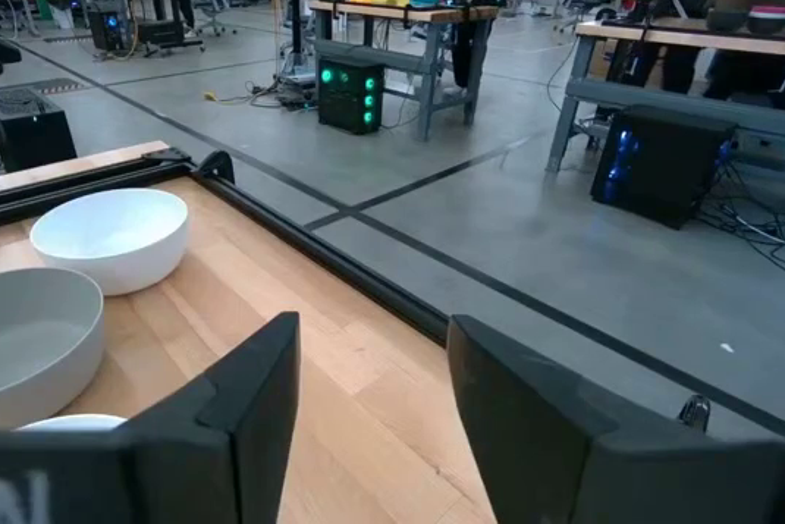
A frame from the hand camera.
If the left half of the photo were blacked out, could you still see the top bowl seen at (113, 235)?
no
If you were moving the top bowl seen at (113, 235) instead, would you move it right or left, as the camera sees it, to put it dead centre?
right
